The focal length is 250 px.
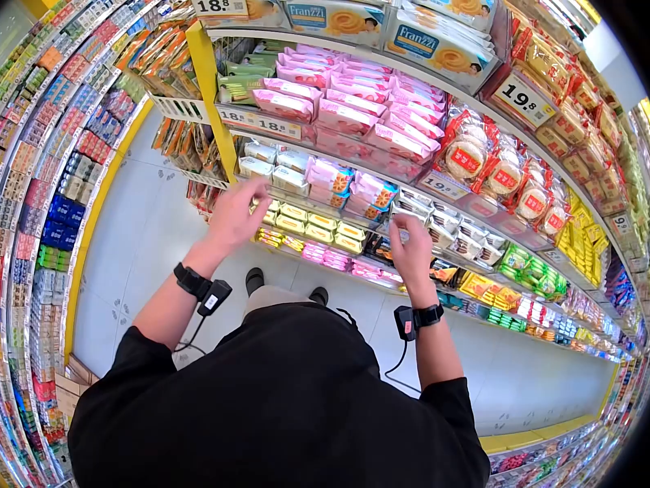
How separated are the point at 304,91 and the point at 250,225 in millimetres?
251

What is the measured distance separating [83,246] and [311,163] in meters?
2.243

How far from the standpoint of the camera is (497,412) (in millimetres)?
1715

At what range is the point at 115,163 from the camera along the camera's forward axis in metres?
1.537

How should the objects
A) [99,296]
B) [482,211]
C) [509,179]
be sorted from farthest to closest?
[99,296], [482,211], [509,179]

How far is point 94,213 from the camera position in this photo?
1468 millimetres

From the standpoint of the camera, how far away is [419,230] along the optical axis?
0.440 m

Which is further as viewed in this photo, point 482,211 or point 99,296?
point 99,296

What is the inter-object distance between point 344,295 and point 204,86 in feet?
4.752

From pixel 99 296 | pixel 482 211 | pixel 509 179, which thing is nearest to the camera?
pixel 509 179

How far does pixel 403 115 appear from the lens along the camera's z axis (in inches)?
14.76

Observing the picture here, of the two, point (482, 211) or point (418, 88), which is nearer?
point (418, 88)

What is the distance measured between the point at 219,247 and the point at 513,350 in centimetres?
244.9

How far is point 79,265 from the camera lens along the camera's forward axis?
55.04 inches

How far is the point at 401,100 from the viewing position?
1.287 ft

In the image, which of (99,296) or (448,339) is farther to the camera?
(99,296)

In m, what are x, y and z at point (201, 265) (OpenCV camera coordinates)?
(-0.201, 0.035, 0.372)

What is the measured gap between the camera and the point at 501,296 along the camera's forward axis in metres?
0.947

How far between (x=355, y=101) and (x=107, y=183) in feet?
7.428

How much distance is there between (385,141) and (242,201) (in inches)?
10.05

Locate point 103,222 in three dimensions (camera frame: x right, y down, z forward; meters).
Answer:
(-1.905, -0.211, 1.534)

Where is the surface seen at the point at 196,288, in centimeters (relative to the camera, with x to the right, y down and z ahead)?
(-20.9, 7.2, 36.6)

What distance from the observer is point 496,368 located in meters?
1.674
